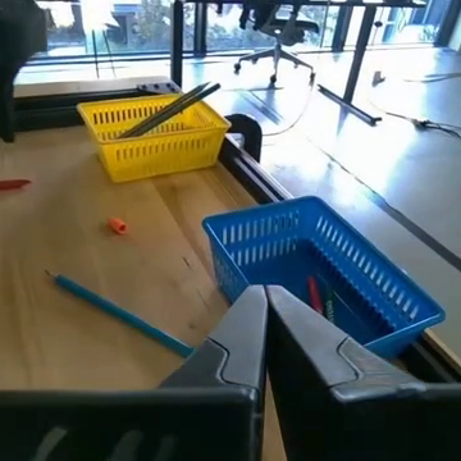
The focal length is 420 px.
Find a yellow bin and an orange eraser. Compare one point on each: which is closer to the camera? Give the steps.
Yellow bin: pixel (179, 146), depth ≈ 46.3 cm
Orange eraser: pixel (117, 226), depth ≈ 38.9 cm
Compare the depths: 38.9 < 46.3
Closer: orange eraser
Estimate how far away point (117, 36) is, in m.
3.233
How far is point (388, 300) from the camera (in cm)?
30.8
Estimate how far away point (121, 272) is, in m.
0.351
